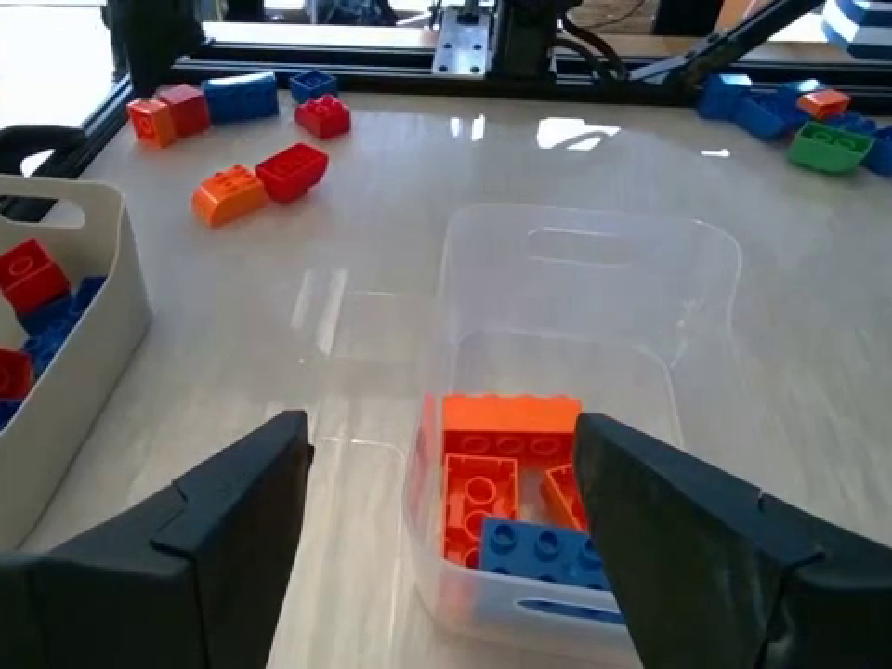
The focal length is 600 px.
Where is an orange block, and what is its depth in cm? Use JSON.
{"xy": [229, 196], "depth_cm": 43.1}
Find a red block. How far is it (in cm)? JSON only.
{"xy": [292, 170], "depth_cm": 44.9}
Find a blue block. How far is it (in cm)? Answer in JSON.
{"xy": [242, 95], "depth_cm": 53.5}
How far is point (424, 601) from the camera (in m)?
0.251
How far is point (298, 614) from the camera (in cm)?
25.1
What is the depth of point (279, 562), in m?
0.089
